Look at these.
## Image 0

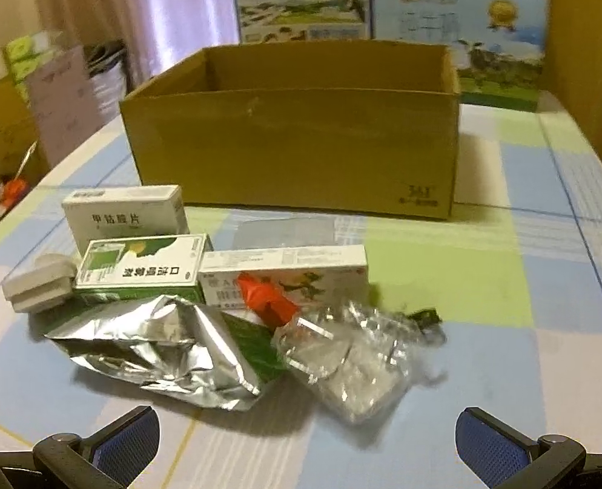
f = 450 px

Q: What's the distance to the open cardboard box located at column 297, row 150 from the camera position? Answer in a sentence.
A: The depth is 426 mm.
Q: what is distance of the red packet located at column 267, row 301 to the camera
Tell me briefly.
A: Estimated at 292 mm.
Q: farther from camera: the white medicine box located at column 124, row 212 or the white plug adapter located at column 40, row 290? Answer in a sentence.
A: It's the white medicine box.
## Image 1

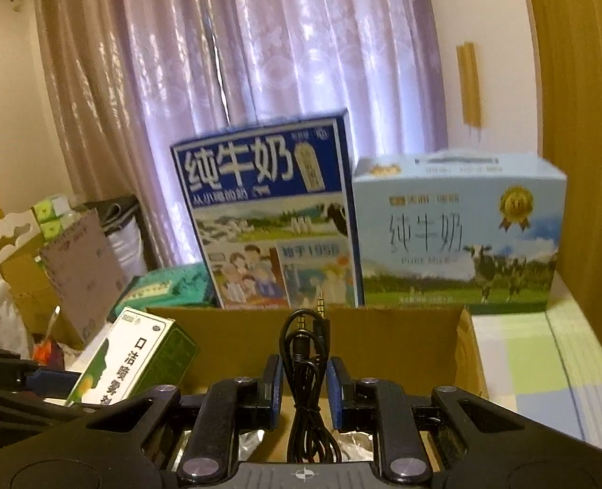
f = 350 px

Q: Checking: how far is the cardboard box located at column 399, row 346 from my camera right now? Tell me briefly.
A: Depth: 313 mm.
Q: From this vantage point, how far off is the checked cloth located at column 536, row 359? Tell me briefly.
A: 353 mm, roughly.
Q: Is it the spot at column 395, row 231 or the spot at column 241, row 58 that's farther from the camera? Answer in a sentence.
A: The spot at column 241, row 58 is the more distant one.
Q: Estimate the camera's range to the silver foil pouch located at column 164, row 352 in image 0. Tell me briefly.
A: Around 275 mm.
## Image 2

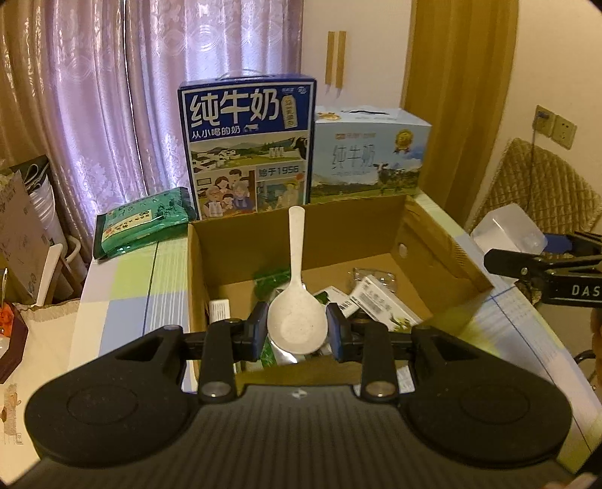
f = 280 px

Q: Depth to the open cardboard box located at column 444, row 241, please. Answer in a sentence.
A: The open cardboard box located at column 444, row 241 sits about 357 mm away.
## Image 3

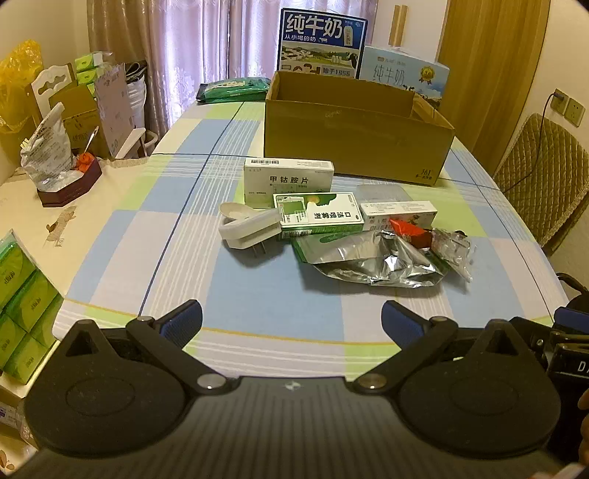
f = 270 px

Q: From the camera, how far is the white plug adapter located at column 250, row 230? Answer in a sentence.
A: I'd say 296 mm.
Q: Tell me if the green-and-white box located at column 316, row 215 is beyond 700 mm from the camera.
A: No
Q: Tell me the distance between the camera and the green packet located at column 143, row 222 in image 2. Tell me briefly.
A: Roughly 469 mm.
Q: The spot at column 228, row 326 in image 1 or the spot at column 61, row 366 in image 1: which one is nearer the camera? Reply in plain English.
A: The spot at column 228, row 326 in image 1, by the look of it.
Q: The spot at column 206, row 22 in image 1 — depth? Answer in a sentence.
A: It's roughly 1177 mm from the lens.
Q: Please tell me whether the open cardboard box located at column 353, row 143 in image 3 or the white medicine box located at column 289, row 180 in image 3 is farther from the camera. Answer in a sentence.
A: The open cardboard box sits farther back.
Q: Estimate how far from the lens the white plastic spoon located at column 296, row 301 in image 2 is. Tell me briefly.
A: Looks like 167 mm.
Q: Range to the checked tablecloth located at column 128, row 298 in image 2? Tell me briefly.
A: Roughly 398 mm from the viewpoint.
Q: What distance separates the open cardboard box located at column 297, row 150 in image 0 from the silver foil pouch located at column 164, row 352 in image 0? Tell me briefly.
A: Looks like 234 mm.
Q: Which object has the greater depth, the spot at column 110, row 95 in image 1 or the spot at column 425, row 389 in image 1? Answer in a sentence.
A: The spot at column 110, row 95 in image 1 is the farther one.
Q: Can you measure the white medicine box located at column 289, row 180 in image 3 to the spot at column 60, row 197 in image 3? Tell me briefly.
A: 927 mm or so.
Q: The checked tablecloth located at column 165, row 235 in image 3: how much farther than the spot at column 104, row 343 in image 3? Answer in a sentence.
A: The checked tablecloth located at column 165, row 235 in image 3 sits 280 mm further back.
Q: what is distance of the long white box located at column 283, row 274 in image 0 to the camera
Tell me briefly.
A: Estimated at 336 mm.
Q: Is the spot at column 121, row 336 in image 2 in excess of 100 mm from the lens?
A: Yes
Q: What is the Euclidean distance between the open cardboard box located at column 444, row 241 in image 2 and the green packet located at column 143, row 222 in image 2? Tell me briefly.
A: Roughly 510 mm.
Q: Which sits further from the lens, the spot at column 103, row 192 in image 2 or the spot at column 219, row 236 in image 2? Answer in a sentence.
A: The spot at column 103, row 192 in image 2 is further.
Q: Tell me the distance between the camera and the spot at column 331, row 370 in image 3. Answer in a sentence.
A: It's roughly 242 mm from the lens.
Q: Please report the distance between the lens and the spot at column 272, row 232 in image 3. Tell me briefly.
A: Roughly 315 mm from the viewpoint.
